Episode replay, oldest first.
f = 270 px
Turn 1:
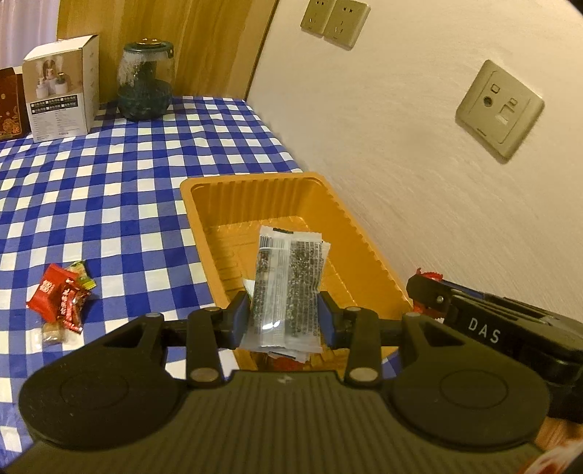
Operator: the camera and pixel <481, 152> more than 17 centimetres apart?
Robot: yep
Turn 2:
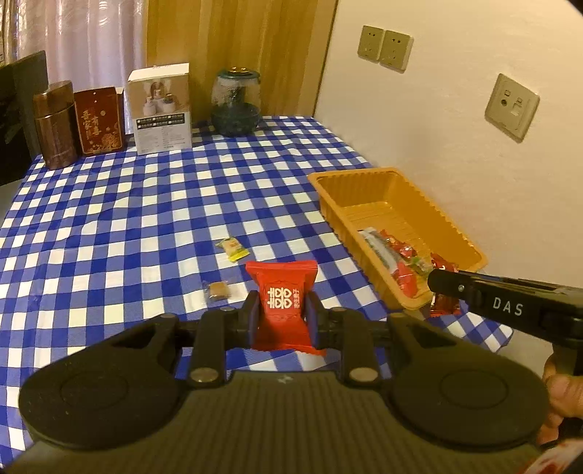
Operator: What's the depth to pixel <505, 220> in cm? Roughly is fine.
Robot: 35
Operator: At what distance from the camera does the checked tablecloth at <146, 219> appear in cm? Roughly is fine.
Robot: 41
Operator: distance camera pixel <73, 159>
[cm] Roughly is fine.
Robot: 49
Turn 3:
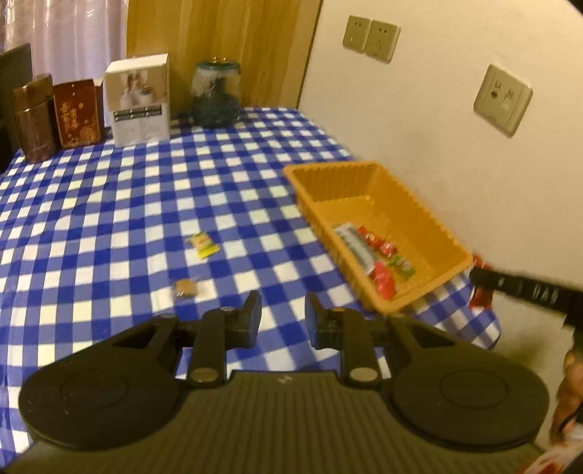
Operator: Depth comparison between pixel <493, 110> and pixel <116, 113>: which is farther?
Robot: pixel <116, 113>
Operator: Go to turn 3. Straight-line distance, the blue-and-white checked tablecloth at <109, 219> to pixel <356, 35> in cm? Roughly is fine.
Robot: 64
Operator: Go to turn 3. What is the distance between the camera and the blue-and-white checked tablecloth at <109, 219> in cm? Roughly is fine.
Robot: 37
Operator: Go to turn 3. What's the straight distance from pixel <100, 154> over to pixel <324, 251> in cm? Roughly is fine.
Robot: 51
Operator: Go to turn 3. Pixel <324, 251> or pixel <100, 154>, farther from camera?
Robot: pixel <100, 154>
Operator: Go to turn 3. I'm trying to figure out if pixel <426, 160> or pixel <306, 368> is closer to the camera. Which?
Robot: pixel <306, 368>
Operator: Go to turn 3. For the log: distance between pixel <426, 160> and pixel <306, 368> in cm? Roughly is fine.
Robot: 42
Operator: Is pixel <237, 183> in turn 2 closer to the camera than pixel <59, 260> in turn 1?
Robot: nope
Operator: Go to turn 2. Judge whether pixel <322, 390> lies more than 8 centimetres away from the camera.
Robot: nope
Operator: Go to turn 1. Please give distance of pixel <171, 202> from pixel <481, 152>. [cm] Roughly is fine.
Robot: 41
